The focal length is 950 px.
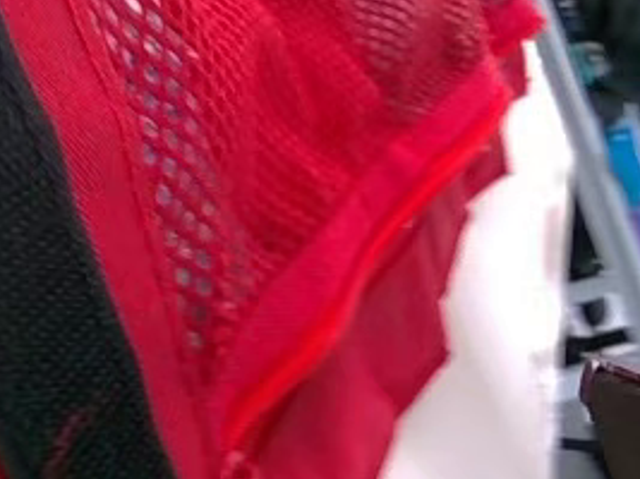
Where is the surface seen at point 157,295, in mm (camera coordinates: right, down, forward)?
(-20, 7, 112)

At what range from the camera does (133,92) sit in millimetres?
121

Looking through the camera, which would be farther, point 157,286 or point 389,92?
point 389,92

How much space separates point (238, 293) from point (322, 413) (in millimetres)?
37

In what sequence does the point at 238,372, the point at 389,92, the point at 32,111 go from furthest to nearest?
the point at 389,92 → the point at 238,372 → the point at 32,111

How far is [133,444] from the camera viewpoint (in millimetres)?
92

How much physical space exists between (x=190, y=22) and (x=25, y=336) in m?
0.070

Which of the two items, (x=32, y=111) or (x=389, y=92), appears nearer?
(x=32, y=111)

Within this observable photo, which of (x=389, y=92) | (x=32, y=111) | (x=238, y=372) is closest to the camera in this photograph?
(x=32, y=111)

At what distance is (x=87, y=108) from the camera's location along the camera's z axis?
0.351ft

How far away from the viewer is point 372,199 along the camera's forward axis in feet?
0.619

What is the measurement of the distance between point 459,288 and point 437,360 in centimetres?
6.7

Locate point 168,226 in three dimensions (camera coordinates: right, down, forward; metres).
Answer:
(-0.019, -0.002, 0.120)

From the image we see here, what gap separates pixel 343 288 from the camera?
16.2cm

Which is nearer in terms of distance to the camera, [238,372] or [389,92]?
[238,372]

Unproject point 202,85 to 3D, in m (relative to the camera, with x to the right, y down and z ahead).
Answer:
(-0.017, -0.022, 0.138)

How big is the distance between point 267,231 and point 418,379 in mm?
83

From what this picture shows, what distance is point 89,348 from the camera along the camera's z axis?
9.0cm

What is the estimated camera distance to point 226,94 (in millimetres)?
143

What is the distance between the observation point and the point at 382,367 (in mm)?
197

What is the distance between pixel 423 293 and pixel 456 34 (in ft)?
0.245

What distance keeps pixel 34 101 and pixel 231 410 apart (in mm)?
51

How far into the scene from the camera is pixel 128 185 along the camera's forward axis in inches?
4.41
